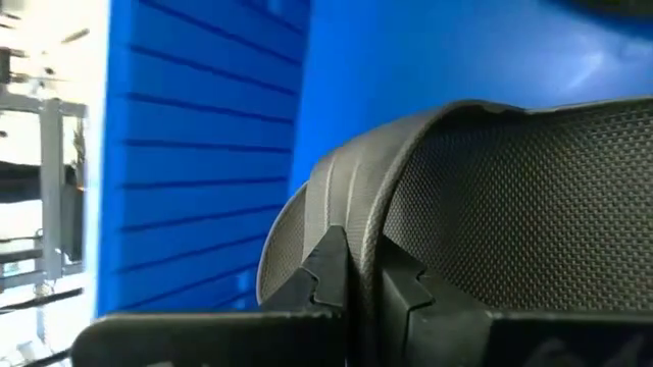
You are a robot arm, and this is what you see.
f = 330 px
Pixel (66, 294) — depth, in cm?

277.5

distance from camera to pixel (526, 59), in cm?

24.6

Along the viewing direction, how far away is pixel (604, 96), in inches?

8.8

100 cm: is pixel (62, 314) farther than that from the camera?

Yes

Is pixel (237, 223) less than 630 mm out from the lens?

Yes

